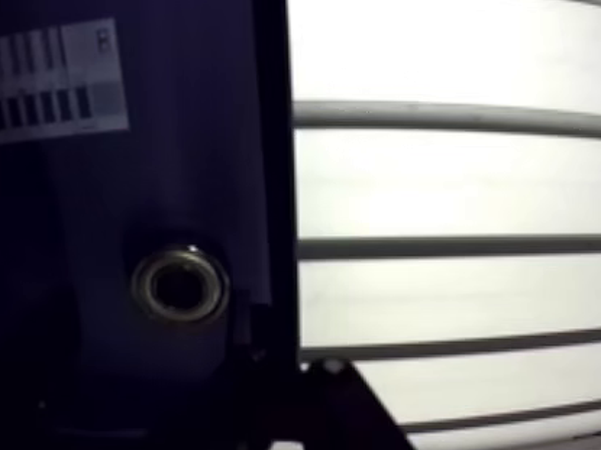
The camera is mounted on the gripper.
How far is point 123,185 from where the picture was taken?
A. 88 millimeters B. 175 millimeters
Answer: B
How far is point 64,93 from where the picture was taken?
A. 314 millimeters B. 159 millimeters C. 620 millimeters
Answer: B
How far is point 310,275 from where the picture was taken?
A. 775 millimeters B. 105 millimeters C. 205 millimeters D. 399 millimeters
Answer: C
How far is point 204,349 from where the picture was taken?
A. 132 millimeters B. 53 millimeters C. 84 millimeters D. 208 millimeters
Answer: D
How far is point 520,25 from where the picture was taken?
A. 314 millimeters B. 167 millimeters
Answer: B
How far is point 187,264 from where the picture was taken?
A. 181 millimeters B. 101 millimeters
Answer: A
